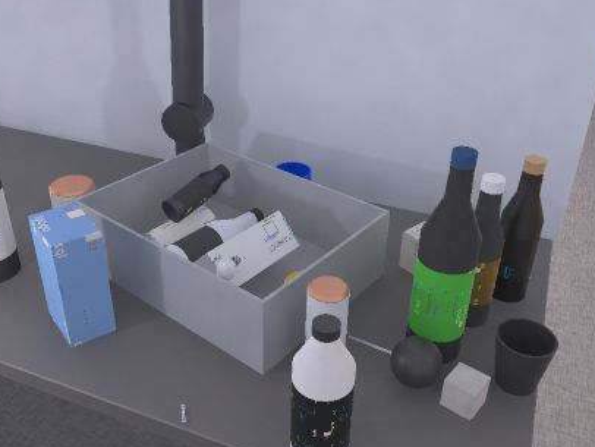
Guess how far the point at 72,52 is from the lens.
141.3 centimeters
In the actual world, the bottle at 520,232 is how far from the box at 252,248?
39.1 centimeters
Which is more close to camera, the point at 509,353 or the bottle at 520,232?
the point at 509,353
